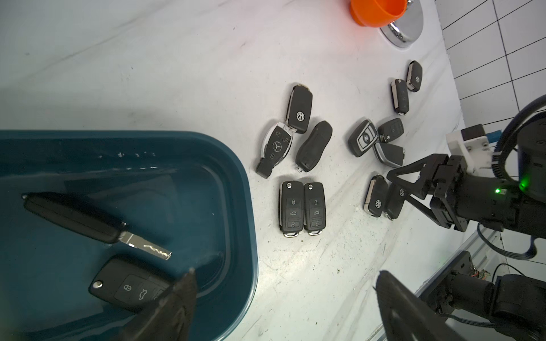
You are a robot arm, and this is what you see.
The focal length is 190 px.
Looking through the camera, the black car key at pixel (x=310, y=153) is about 26 cm away.
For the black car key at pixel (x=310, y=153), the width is 3 cm.
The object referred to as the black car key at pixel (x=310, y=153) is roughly 8 cm long.
